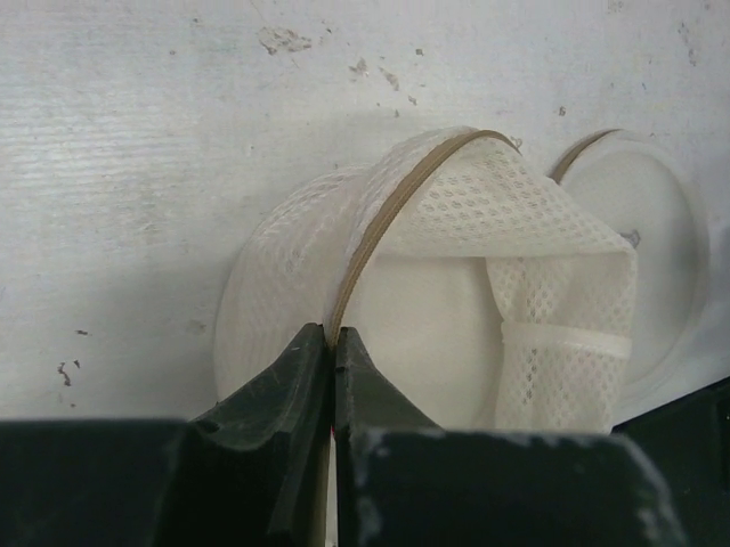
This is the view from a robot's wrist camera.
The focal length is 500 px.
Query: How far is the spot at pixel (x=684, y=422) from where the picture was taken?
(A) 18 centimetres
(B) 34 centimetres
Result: B
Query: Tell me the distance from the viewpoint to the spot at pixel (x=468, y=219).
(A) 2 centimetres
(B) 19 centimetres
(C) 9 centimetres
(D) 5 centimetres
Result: B
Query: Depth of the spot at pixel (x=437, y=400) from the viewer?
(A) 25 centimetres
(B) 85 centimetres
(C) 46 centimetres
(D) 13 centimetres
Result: A
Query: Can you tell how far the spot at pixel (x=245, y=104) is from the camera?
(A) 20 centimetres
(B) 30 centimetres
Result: A
